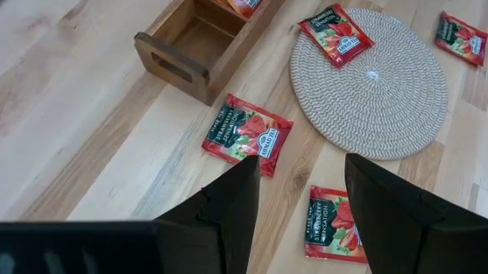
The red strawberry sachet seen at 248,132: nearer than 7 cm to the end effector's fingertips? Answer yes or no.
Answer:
No
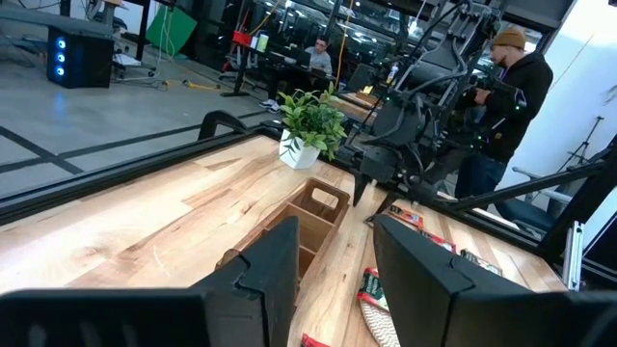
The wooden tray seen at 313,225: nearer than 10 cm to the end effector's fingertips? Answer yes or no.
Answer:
No
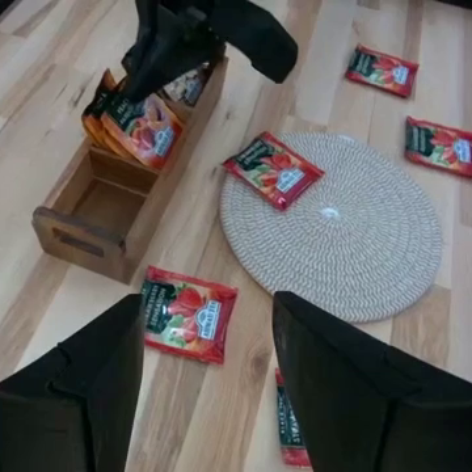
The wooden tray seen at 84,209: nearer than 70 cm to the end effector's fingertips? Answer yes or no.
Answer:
Yes
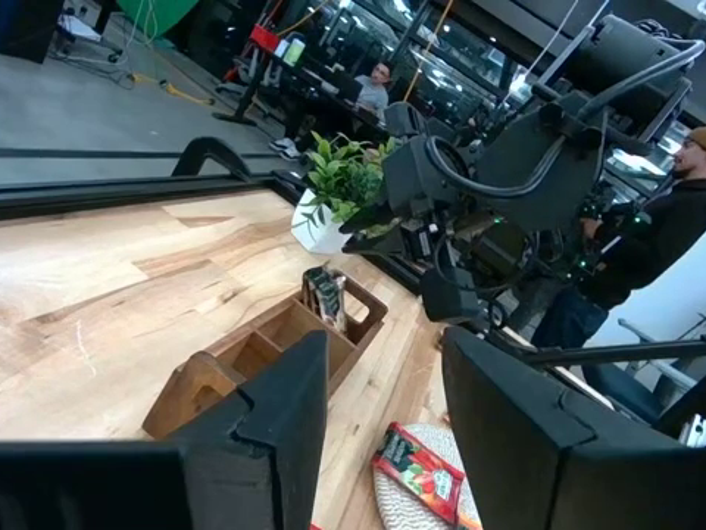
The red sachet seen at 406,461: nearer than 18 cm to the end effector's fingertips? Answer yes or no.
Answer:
No
